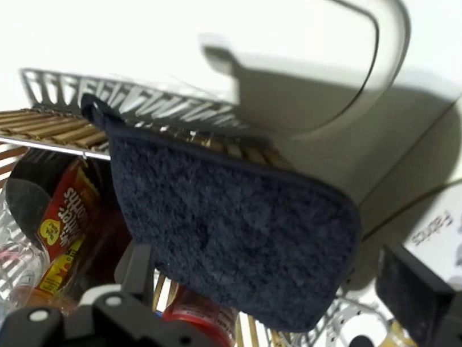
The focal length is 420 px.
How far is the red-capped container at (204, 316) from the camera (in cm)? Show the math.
True size ≈ 6.2 cm
Edges: (172, 300), (234, 331)
Size in pixels = √((234 - 172)² + (331 - 300)²) = 69 px
Depth = focal length × true size / size in pixels = 420 × 6.2 / 69 = 37.7 cm
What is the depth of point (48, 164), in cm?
34.6
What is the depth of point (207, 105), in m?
0.34
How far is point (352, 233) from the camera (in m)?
0.22
